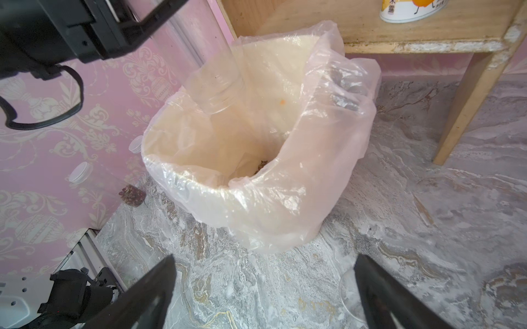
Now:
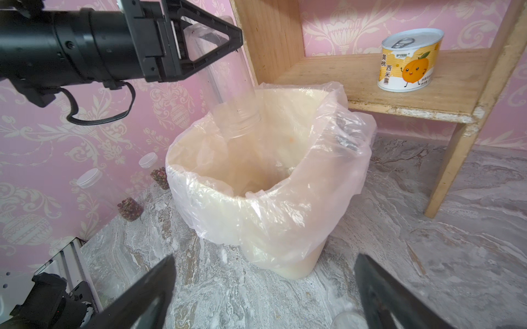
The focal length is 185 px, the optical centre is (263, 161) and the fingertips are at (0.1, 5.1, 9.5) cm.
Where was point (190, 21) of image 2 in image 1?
out of view
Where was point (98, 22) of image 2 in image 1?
out of view
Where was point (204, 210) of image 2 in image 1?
[188, 203]
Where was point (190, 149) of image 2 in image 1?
[168, 132]
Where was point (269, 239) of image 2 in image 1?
[262, 230]
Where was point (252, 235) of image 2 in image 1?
[243, 225]
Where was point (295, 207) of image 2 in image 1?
[287, 192]
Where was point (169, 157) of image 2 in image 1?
[145, 146]
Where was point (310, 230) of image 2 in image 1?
[306, 215]
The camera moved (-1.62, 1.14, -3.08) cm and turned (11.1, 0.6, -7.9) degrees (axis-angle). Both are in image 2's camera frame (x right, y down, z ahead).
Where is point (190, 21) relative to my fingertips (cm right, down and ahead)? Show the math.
Same point in image 1: out of view, so can't triangulate
Depth ≈ 18.1 cm
Right of the camera ≈ -7.2 cm
Down from the camera ≈ -12.8 cm
From the fingertips = (right, down, depth) − fingertips = (-7.2, -12.8, 18.1) − (0.1, 5.1, 9.5) = (-7.3, -17.9, 8.6) cm
Is that point where the fingertips would close? no
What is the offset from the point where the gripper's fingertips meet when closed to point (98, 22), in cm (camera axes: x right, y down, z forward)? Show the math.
Same point in image 1: out of view, so can't triangulate
Depth ≈ 16.1 cm
Right of the camera ≈ -14.5 cm
Down from the camera ≈ -11.3 cm
From the fingertips = (right, down, depth) − fingertips = (-14.5, -11.3, 16.1) − (0.1, 5.1, 9.5) = (-14.6, -16.4, 6.6) cm
Is that point where the fingertips would close? no
